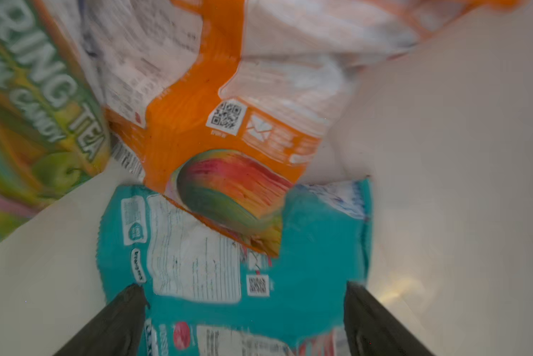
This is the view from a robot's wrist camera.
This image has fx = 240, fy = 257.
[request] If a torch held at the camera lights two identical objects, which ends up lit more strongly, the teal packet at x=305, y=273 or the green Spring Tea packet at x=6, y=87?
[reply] the green Spring Tea packet
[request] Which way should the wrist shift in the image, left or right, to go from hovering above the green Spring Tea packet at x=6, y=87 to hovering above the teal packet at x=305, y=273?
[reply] right
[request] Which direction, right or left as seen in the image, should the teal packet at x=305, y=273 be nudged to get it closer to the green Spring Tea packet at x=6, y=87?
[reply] left
